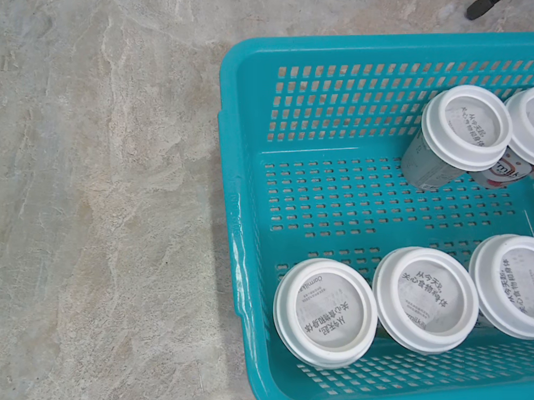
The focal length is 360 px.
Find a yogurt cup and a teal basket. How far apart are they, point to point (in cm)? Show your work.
Yogurt cup: pixel (461, 139), depth: about 28.7 cm
Teal basket: pixel (326, 101), depth: about 32.3 cm
Difference in the image plane: about 10.7 cm
Depth difference = 32.3 - 28.7 = 3.6 cm
Distance = sqrt(difference in the image plane^2 + depth difference^2) = sqrt(10.7^2 + 3.6^2) = 11.3 cm
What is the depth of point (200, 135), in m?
0.369
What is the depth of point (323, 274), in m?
0.258
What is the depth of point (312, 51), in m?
0.284
